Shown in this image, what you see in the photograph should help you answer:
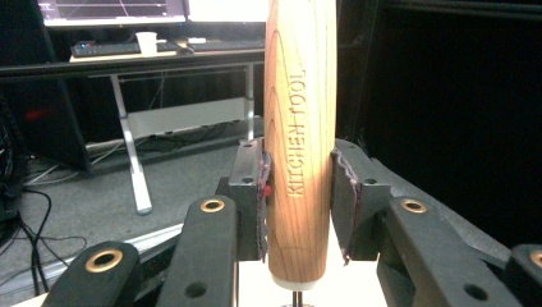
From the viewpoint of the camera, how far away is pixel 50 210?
1.293 metres

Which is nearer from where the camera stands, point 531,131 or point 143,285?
point 143,285

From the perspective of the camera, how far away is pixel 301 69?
0.295 ft

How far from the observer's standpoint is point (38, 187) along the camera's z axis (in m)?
1.423

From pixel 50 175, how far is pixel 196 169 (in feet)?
2.551

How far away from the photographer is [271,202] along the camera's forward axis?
9.9 centimetres

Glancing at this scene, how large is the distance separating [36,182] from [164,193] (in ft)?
2.250

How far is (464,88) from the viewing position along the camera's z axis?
1.166 meters

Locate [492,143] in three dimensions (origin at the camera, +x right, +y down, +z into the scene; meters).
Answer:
(0.909, -0.041, 1.128)

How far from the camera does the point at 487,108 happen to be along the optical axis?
3.646 feet

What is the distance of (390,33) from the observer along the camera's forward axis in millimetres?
1382

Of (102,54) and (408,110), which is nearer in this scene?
(102,54)

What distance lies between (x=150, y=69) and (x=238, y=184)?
96.1 cm

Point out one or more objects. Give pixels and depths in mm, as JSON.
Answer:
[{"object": "wooden handle", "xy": [301, 128], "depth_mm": 93}]

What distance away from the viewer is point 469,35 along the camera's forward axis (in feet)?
3.567

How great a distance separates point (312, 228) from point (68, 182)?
1757 mm

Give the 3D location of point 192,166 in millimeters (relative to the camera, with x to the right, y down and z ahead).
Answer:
(-469, 78, 1654)

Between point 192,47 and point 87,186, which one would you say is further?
point 87,186
